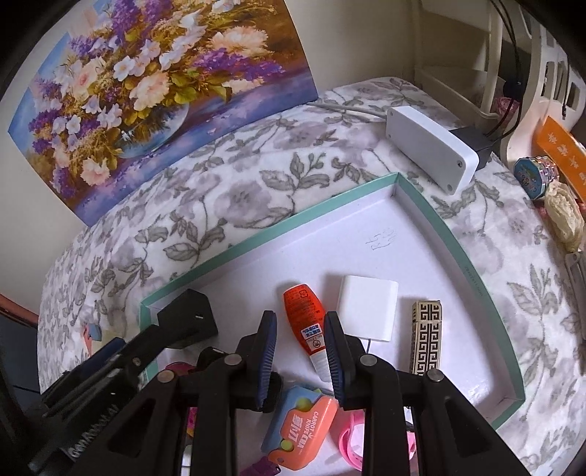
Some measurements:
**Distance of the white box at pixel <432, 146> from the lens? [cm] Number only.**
17.3

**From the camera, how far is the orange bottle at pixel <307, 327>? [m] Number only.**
0.154

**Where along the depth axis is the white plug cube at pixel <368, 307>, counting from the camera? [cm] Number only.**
14.3

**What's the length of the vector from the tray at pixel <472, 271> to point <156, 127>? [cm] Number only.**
45.6

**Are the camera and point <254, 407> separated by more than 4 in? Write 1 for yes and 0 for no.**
0

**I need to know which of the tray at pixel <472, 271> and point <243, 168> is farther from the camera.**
point <243, 168>

